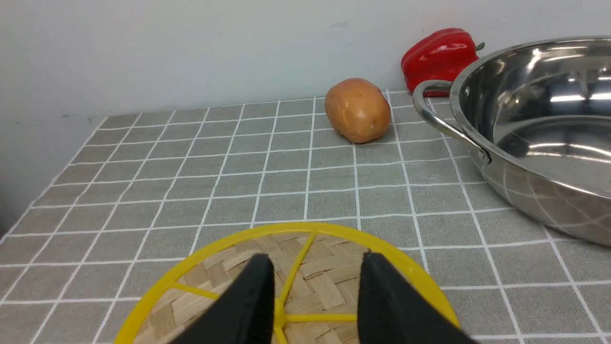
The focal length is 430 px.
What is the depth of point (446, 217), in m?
0.347
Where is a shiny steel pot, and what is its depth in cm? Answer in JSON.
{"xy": [531, 92], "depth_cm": 43.3}
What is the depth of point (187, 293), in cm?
27.6
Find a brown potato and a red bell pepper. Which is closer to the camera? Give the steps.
Brown potato: pixel (357, 106), depth ≈ 42.8 cm
Red bell pepper: pixel (436, 60), depth ≈ 48.4 cm
Depths: 42.8 < 48.4
Closer: brown potato
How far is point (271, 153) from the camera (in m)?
0.464
